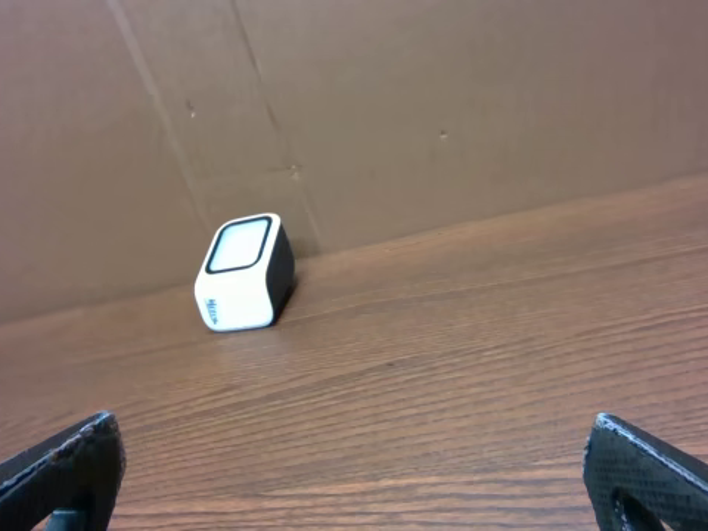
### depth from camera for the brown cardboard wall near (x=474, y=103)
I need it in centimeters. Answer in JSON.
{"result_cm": 55.6}

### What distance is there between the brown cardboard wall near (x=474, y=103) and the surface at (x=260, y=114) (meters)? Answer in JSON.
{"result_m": 0.259}

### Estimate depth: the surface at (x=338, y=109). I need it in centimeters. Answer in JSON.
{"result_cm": 57.8}

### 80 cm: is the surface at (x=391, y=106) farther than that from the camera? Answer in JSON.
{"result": false}

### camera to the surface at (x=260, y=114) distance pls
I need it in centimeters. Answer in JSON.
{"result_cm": 59.1}

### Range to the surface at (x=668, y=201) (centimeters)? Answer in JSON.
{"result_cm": 52.0}

